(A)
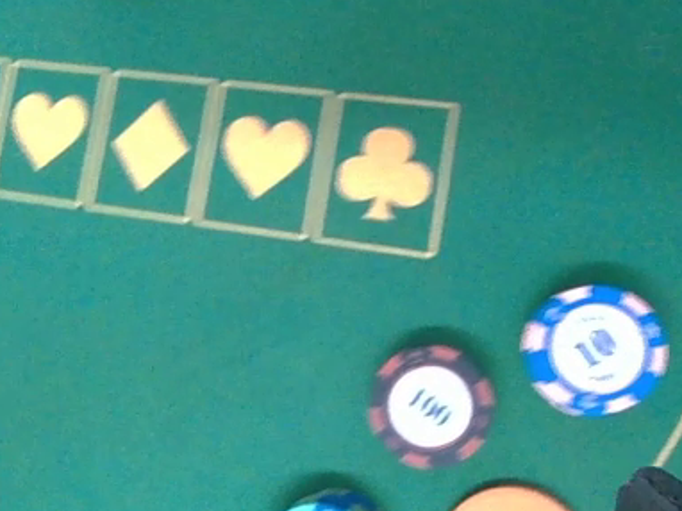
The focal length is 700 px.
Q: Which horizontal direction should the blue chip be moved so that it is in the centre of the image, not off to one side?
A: Left.
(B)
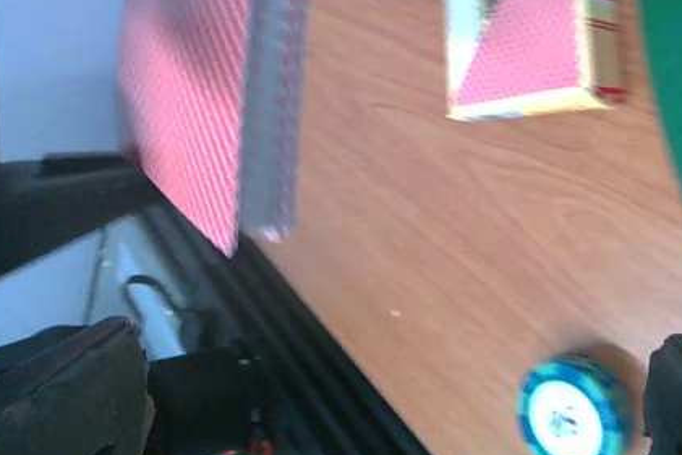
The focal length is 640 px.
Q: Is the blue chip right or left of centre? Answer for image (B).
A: Right.
